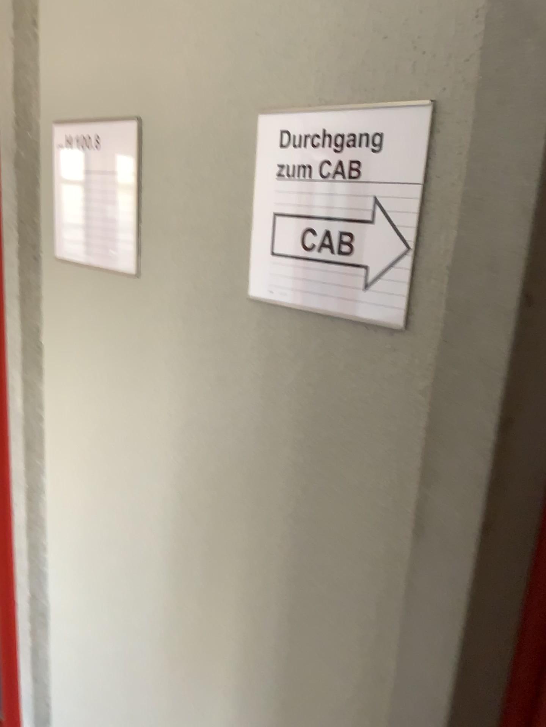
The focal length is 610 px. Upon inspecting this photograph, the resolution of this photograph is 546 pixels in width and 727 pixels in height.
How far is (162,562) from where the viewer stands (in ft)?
3.07

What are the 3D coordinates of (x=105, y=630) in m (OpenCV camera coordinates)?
(-0.29, 0.48, 1.07)

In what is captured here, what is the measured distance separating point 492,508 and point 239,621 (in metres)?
0.44

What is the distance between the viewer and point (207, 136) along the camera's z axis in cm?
75

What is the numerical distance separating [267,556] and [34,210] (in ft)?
2.21

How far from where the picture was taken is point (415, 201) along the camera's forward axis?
0.58 metres

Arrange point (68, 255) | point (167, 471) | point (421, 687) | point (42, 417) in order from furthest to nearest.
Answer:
point (42, 417) > point (68, 255) > point (167, 471) > point (421, 687)

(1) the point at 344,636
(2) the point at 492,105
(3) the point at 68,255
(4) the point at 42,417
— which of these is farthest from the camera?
(4) the point at 42,417

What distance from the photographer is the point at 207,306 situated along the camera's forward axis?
0.79 meters

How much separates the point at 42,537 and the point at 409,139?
39.1 inches

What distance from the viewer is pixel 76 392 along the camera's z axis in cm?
103

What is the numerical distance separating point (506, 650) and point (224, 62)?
2.39 feet

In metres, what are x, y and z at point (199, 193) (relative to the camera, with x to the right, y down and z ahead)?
(-0.09, -0.21, 0.77)

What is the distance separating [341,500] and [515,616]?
0.21 metres

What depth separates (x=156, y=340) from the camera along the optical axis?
869 mm

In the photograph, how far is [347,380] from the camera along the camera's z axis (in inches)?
26.1

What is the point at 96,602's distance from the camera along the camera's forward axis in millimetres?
1080

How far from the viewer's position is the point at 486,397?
52 centimetres

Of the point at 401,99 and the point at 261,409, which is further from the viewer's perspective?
the point at 261,409

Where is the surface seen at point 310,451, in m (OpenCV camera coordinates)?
(0.04, 0.11, 0.71)

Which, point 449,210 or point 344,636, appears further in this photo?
point 344,636

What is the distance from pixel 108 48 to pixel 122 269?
12.1 inches

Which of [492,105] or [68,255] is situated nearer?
[492,105]
